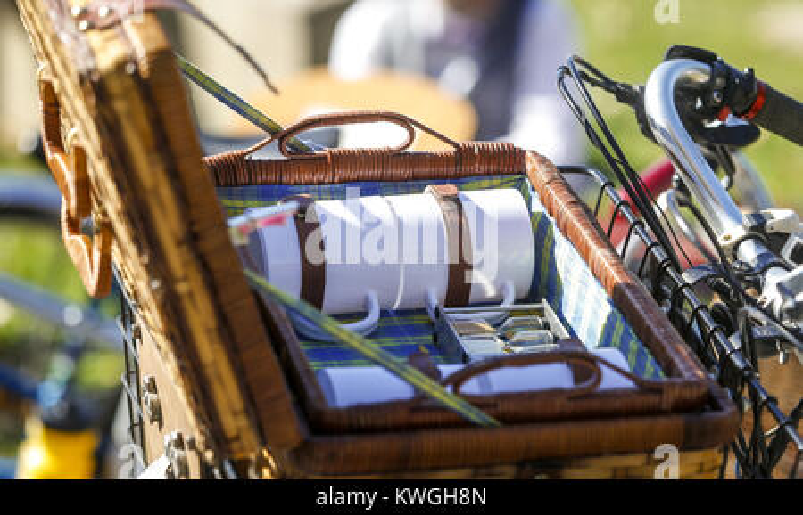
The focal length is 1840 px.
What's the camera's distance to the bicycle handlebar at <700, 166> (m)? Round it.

1.3 m.

